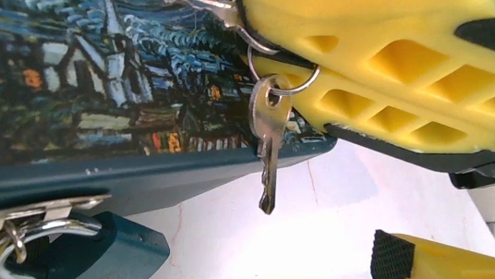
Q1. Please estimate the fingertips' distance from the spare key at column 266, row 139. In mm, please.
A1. 37

